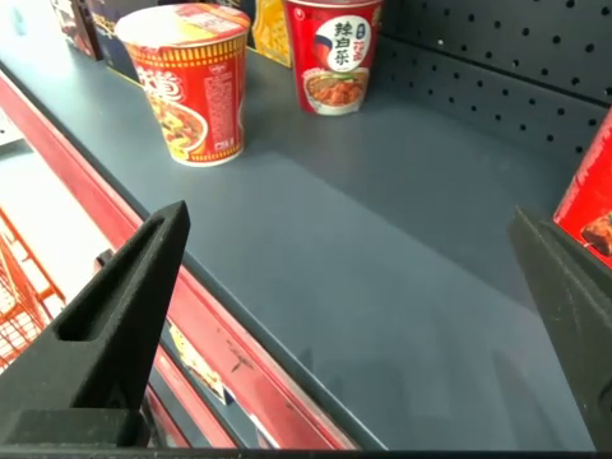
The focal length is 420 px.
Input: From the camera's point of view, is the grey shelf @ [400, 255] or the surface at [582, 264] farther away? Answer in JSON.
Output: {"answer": "grey shelf @ [400, 255]"}
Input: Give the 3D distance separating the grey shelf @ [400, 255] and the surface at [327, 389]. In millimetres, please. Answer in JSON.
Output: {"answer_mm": 108}
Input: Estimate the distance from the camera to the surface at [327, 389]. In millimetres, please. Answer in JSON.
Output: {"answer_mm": 227}
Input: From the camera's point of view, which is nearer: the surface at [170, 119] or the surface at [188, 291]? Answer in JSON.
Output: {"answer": "surface at [188, 291]"}
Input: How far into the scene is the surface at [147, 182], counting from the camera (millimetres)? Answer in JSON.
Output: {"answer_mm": 359}
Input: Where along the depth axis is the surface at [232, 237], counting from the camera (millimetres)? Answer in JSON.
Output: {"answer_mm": 310}
